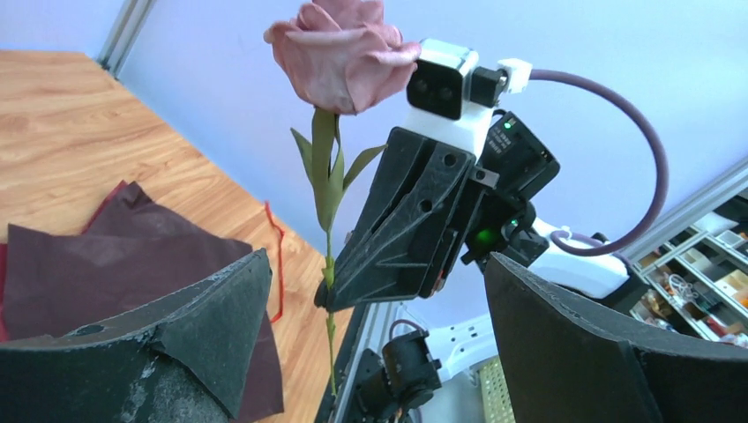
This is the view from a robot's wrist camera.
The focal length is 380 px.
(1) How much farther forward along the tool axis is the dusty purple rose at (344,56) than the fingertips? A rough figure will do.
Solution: around 33 mm
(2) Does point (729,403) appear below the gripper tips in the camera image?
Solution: yes
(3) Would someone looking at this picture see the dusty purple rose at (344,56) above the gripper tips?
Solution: yes
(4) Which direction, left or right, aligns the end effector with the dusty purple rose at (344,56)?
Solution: left
